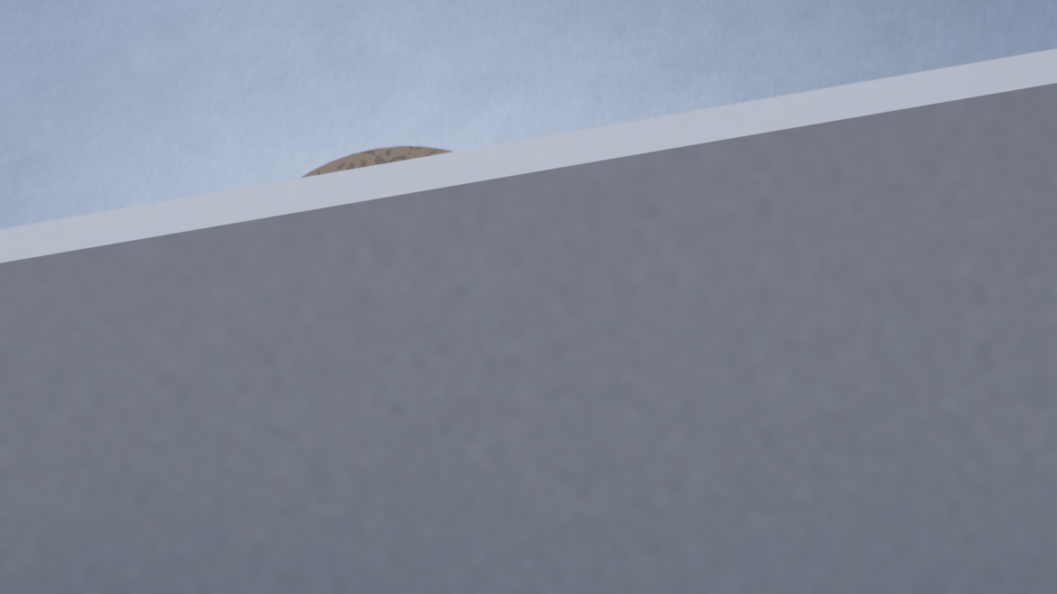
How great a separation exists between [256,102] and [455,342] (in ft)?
5.613

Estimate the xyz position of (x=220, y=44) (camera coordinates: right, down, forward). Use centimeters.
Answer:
(-31.3, -25.7, 215.6)

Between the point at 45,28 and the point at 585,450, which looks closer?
the point at 585,450

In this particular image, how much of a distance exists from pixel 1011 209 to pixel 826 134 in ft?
0.140

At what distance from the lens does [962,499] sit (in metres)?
0.450

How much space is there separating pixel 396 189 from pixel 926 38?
169.9 centimetres

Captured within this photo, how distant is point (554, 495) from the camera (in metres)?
0.436

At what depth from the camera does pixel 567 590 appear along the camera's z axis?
45.9 centimetres

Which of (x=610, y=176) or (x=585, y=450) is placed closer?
(x=610, y=176)

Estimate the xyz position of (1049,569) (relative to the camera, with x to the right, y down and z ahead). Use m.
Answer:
(0.116, 0.061, 0.471)

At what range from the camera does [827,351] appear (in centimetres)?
41.3

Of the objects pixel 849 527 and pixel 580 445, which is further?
pixel 849 527

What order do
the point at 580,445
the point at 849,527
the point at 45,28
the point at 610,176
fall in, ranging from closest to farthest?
the point at 610,176 → the point at 580,445 → the point at 849,527 → the point at 45,28

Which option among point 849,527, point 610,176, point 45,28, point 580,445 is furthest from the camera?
point 45,28

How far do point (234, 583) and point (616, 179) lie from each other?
0.433 ft

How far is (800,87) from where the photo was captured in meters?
1.985

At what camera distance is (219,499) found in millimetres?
426

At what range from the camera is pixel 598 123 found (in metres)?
1.990

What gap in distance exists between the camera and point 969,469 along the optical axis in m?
0.443

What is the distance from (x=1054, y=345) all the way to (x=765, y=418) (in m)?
0.059

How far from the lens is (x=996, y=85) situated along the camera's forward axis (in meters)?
0.372

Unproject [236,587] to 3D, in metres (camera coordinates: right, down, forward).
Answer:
(-0.062, 0.061, 0.447)

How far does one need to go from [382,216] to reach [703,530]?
0.378 feet
